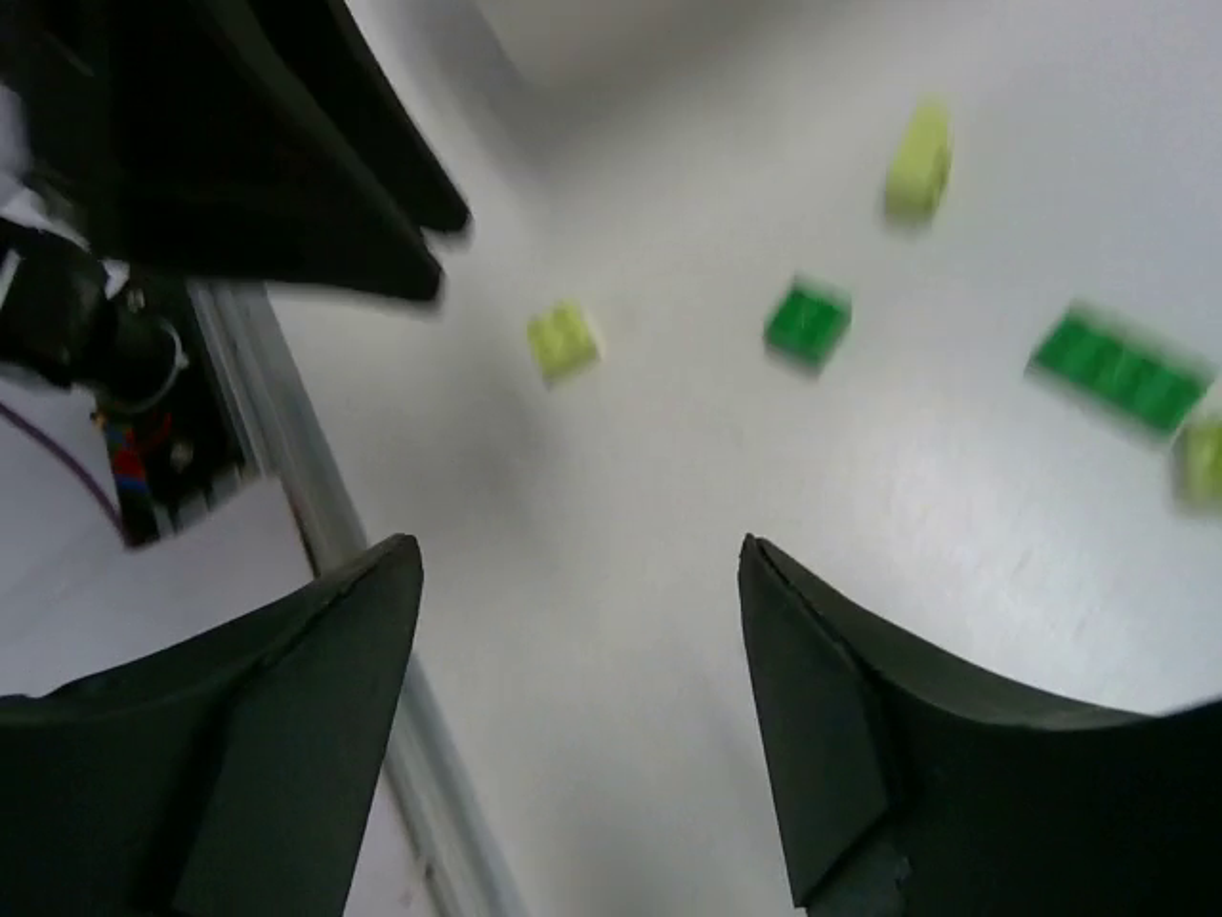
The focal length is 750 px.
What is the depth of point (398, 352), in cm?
47.4
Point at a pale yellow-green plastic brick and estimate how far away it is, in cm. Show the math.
Pixel: (562, 339)
Edges: (548, 313), (576, 372)
Apparent size = √((576 - 548)² + (372 - 313)²) = 65 px
Actual size ≈ 3.6 cm
Depth = focal length × actual size / apparent size = 750 × 3.6 / 65 = 41.5 cm
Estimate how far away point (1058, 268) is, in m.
0.350
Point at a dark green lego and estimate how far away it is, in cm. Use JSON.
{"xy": [1096, 354], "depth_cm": 32.7}
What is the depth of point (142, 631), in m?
0.476
